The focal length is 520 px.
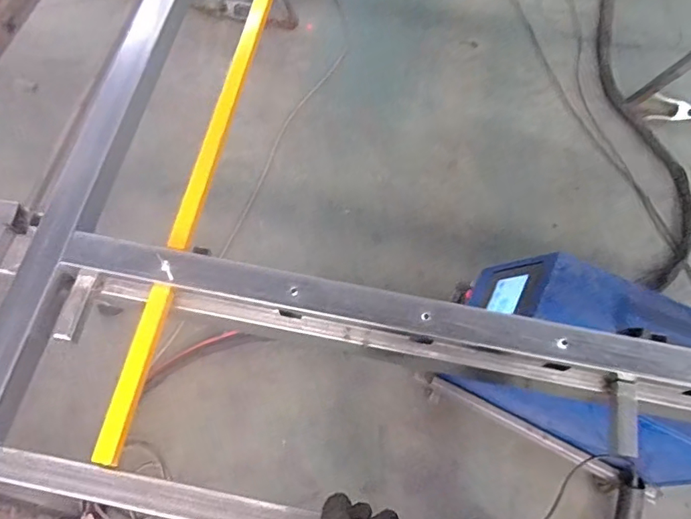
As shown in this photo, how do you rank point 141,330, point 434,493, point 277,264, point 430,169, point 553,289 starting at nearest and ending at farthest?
point 141,330 < point 553,289 < point 434,493 < point 277,264 < point 430,169

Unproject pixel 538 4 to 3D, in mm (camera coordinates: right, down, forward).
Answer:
(683, -906, 1885)

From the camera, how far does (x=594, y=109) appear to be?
5.537ft

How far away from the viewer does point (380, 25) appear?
1.838m

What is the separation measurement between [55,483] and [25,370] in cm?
11.6

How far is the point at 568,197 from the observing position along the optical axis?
1632 millimetres

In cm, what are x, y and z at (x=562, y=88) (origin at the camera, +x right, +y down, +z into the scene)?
(71.1, -56.3, 173.8)

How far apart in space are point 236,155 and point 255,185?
4.06 inches

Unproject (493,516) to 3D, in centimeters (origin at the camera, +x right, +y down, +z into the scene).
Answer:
(35.2, 61.1, 122.0)

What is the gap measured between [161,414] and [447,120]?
1238 millimetres

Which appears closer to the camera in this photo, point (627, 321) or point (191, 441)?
point (627, 321)

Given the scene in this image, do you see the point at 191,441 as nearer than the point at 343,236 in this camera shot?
Yes

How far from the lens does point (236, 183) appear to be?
148.2 centimetres

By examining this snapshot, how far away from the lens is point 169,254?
537mm

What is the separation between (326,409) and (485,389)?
0.400 metres

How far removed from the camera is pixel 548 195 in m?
1.567

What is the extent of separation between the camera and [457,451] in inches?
49.99

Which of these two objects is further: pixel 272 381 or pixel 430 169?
pixel 430 169

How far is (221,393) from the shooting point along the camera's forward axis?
4.226 ft

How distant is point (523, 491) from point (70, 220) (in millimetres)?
1145

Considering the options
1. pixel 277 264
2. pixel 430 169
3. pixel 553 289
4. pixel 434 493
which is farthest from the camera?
pixel 430 169

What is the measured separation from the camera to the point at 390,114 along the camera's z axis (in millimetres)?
1640

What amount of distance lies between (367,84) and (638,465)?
1287mm
